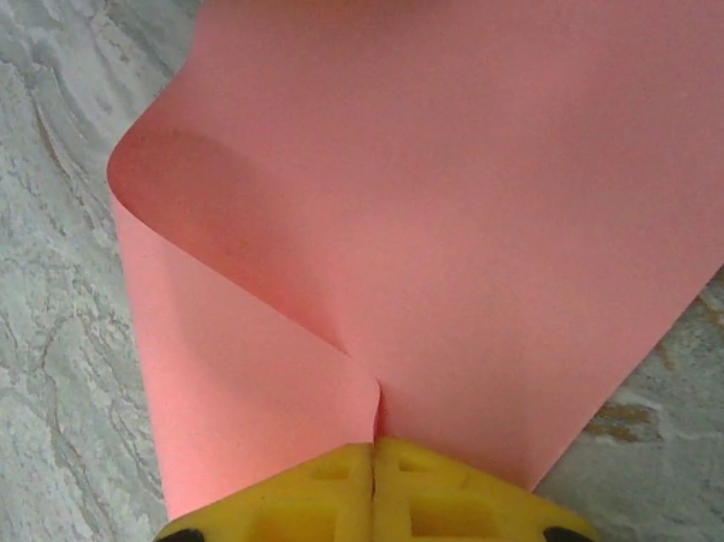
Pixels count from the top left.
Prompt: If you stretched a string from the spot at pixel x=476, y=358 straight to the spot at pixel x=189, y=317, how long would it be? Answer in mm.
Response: Approximately 62 mm

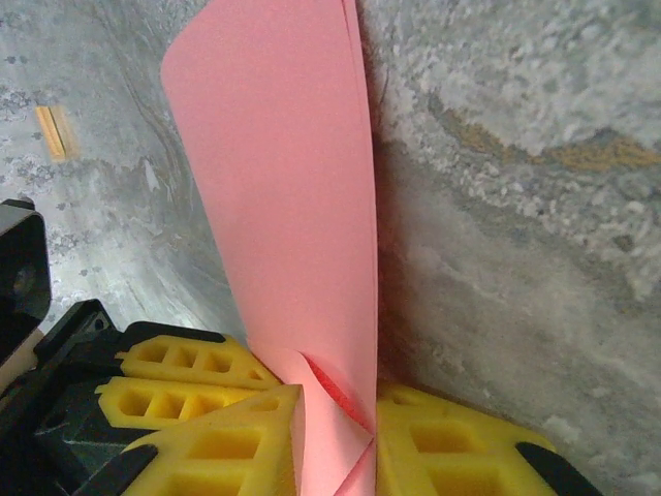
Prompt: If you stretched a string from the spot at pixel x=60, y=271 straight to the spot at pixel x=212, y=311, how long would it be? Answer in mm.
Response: Approximately 604 mm

